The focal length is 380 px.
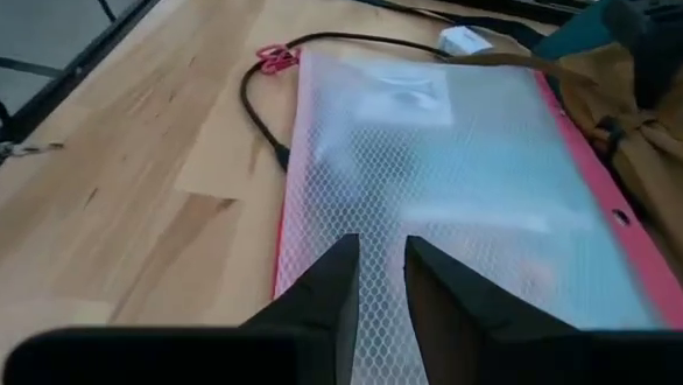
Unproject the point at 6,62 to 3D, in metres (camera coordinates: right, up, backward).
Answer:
(-1.289, 0.500, -1.449)

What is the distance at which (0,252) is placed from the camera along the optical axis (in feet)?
0.619

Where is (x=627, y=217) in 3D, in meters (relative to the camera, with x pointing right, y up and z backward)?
(0.187, -0.016, -0.241)

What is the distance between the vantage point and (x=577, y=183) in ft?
0.836

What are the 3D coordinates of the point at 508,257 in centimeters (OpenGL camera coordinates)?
(9.5, -3.7, -21.2)

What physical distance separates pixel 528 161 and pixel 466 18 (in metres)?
0.274

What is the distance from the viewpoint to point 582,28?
0.335m

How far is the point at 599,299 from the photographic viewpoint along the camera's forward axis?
19.7 cm

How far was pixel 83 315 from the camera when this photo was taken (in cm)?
17.7

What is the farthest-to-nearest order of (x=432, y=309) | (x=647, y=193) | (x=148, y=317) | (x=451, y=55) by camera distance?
(x=451, y=55) > (x=647, y=193) > (x=148, y=317) > (x=432, y=309)

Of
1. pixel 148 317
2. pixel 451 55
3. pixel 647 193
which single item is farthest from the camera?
pixel 451 55

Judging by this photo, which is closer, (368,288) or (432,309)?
(432,309)

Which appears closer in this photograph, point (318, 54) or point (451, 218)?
point (451, 218)

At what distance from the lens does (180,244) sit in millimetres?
209

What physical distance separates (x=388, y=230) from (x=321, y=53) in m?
0.214

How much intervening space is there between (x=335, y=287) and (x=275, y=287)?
0.130 metres

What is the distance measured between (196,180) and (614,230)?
26.5cm

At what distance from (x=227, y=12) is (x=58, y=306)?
31.5 cm

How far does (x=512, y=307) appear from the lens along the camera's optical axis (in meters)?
0.065

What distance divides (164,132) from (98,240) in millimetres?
89

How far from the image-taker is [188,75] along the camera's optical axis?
30.5 cm

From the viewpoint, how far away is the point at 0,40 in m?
1.526

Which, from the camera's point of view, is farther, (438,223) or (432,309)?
(438,223)
